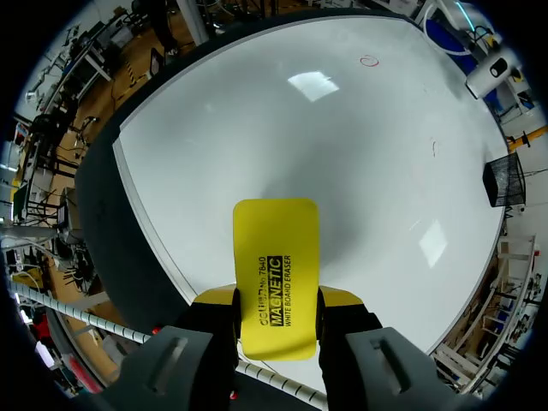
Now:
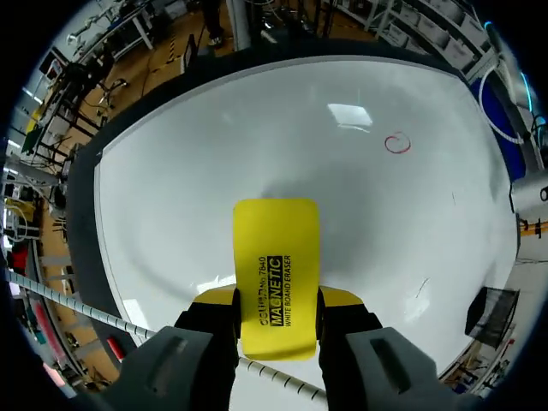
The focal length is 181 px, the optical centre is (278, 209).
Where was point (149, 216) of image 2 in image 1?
[195, 140]
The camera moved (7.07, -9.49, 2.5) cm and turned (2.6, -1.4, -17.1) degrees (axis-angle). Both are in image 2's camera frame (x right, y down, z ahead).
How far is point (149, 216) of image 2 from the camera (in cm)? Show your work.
Same point in image 1: (195, 140)
Lens distortion: too large to triangulate
Depth: about 14.9 cm
